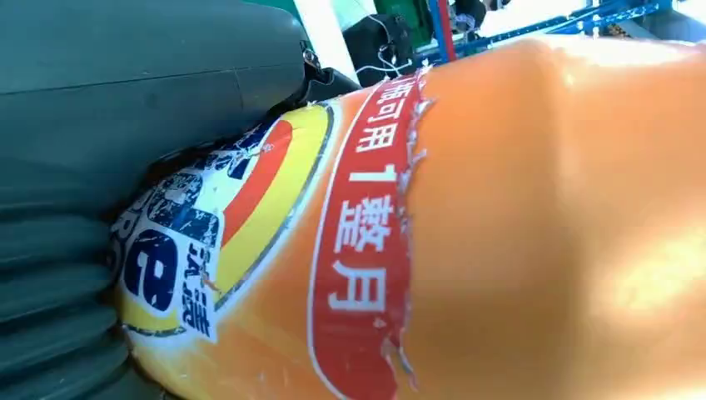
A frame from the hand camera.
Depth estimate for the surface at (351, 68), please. ~76.0 cm
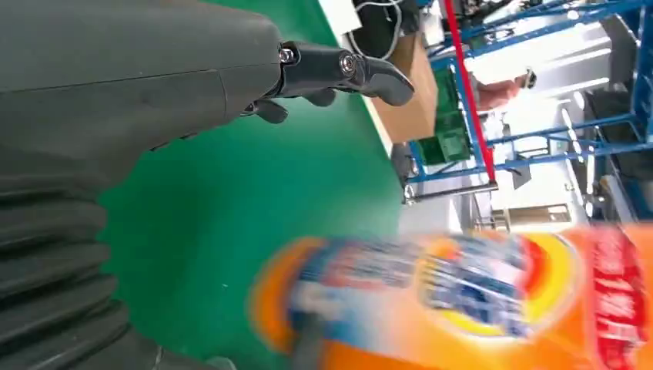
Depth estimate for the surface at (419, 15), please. ~75.2 cm
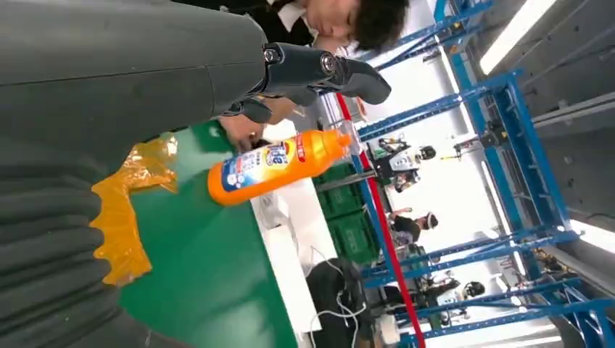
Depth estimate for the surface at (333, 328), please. ~76.1 cm
